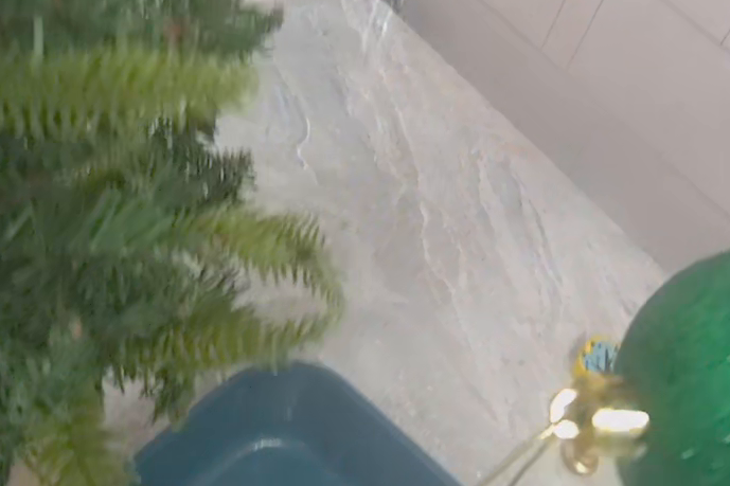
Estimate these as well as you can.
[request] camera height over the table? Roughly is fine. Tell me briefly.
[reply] The camera is at 42 centimetres.
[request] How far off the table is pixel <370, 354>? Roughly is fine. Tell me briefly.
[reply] It's 0 centimetres up.
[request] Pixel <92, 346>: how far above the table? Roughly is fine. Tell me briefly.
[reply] Its height is 24 centimetres.
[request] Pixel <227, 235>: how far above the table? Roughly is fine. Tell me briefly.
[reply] Its height is 25 centimetres.
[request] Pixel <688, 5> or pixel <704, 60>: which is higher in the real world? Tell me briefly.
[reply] It's pixel <688, 5>.
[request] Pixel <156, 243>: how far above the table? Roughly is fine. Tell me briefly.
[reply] Its height is 25 centimetres.
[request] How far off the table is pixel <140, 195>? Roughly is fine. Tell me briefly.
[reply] Its height is 25 centimetres.
